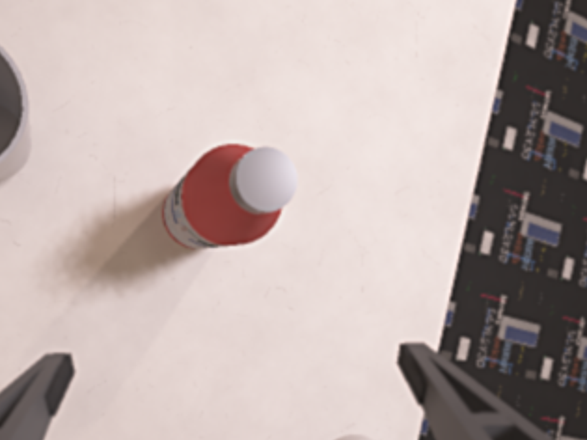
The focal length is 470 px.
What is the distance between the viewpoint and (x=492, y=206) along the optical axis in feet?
5.24

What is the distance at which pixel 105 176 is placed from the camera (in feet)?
1.20

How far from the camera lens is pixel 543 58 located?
1.71m

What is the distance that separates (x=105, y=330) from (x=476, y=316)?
4.645 feet

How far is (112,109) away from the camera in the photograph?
0.37 m

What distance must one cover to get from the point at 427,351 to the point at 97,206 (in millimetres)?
318

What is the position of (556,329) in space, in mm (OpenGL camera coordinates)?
(884, -378, -1666)

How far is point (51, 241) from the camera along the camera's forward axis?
34.7 cm

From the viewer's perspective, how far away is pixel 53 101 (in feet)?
1.17

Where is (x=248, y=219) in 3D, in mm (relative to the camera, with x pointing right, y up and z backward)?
(-24, 0, -244)

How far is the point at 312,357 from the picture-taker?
16.56 inches

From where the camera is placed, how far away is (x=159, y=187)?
0.38 metres

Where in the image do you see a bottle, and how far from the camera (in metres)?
[217,204], 0.243 metres

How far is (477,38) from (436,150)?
0.12m
